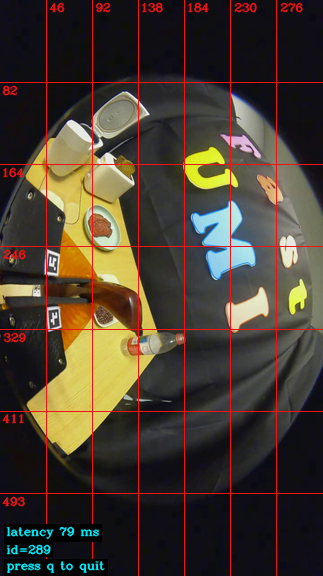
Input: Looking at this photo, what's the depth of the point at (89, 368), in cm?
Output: 28.5 centimeters
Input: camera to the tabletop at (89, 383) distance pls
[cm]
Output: 26.3 centimeters
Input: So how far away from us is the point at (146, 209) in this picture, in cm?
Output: 73.0 centimeters
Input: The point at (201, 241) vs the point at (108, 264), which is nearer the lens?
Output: the point at (108, 264)
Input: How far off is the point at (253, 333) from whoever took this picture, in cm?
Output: 60.3 centimeters
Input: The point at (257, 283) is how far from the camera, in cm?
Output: 58.7 centimeters
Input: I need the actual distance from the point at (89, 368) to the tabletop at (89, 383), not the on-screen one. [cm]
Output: 3.9 centimeters
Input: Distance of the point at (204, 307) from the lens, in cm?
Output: 69.2 centimeters
